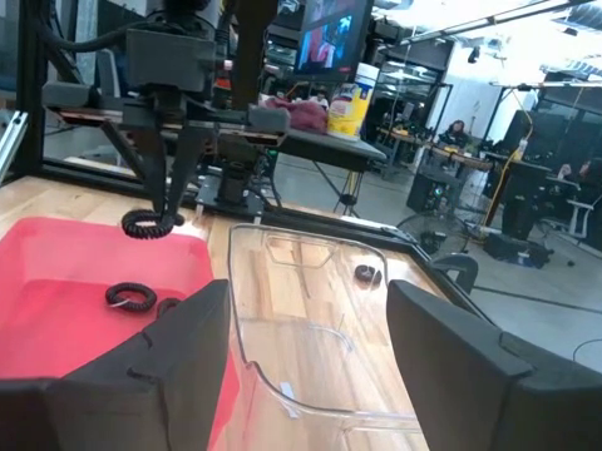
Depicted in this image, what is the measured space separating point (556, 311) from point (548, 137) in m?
2.377

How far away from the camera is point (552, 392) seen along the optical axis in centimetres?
5.6

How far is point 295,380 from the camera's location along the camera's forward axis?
14.93 inches

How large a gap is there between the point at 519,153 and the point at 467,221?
4.425ft

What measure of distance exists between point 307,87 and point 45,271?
1062 mm

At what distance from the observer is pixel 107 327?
0.370m

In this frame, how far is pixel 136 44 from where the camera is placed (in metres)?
0.250

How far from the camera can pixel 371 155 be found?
3.715ft

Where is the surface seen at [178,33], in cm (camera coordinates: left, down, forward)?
(8.3, -13.0, 27.0)

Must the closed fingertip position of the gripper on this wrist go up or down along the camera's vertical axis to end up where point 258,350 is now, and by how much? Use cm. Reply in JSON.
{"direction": "down", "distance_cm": 10.7}

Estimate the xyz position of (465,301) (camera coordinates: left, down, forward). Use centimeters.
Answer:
(-24.6, 11.4, 62.5)

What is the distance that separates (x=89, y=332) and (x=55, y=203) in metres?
0.344

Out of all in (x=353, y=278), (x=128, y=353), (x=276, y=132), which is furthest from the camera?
(x=353, y=278)

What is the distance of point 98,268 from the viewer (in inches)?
16.74

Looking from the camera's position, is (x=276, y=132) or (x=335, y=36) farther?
(x=335, y=36)

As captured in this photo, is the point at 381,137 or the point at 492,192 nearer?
the point at 492,192

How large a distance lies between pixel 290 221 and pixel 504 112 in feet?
16.358

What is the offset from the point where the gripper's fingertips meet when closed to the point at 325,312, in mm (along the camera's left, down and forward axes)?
(-26, 91, 406)

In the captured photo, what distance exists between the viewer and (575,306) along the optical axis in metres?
3.466

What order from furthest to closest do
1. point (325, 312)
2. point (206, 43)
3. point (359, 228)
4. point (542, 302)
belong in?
point (542, 302) → point (359, 228) → point (325, 312) → point (206, 43)

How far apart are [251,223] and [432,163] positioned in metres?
4.338

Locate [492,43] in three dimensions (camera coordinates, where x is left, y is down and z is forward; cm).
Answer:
(-226.5, -217.0, 496.4)

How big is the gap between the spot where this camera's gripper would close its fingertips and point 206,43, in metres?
0.215

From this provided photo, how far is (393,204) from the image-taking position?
4439 millimetres

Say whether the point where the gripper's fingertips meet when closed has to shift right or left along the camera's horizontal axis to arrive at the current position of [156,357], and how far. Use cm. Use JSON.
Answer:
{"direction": "left", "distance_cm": 2.6}

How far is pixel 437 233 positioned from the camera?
3.261 meters

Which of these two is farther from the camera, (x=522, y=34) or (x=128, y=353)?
(x=522, y=34)
